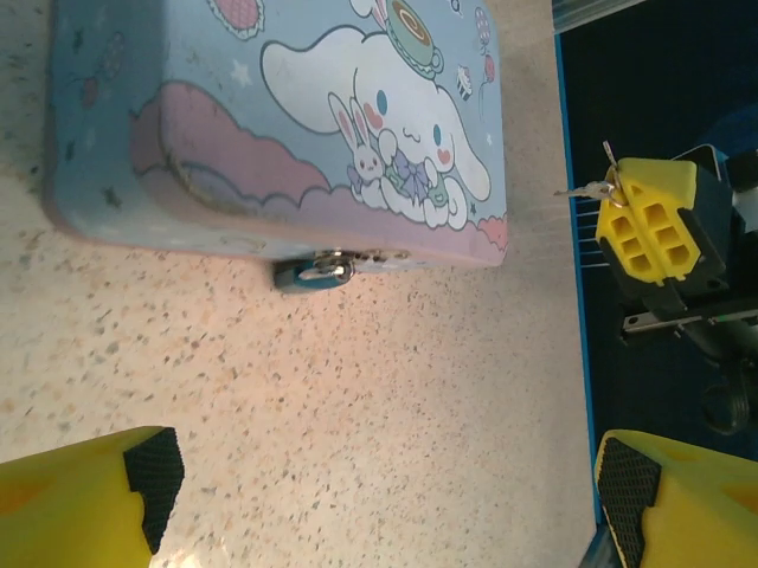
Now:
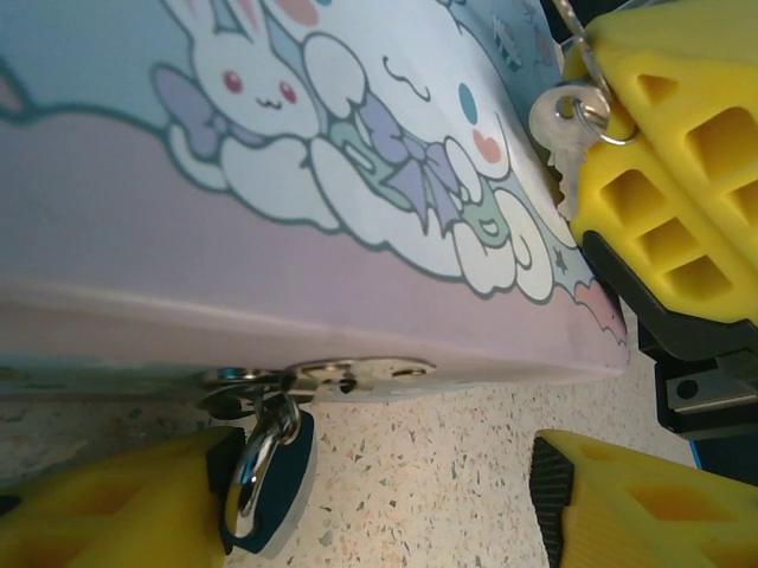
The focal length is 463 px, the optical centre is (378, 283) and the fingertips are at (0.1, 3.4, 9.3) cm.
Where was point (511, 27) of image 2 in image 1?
[468, 69]
